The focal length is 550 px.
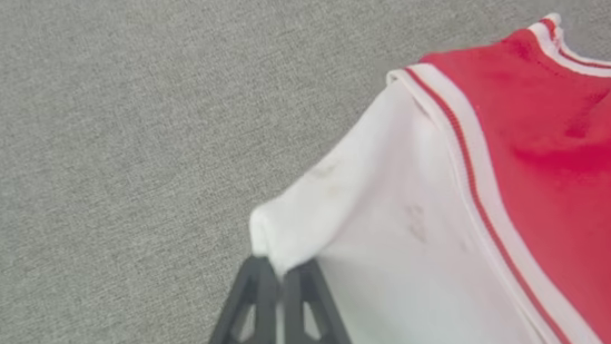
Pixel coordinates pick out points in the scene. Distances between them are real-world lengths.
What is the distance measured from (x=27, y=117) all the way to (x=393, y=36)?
0.18 m

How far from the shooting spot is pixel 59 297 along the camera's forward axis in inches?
8.50

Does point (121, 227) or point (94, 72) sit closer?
point (121, 227)

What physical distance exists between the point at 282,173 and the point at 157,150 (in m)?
0.06

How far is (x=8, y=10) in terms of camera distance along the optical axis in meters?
0.32

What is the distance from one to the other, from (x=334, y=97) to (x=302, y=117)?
0.70 inches

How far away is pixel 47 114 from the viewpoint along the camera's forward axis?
0.872 ft

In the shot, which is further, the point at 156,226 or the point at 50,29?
the point at 50,29

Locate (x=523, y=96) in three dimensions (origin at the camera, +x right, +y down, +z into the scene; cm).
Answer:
(8.6, -3.0, 21.9)

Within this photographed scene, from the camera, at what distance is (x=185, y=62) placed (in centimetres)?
27.2

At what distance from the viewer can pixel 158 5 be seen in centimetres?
29.8

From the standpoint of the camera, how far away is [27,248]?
0.23 m

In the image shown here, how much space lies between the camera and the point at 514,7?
10.58 inches

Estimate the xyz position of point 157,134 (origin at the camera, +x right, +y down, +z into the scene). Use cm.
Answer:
(-6.8, -1.7, 25.2)

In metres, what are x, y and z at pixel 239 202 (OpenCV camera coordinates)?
(-0.028, 0.013, 0.230)

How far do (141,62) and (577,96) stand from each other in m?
0.20

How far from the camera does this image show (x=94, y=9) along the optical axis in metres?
0.30

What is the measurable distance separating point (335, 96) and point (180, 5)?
0.10 meters

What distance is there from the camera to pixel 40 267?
223 millimetres
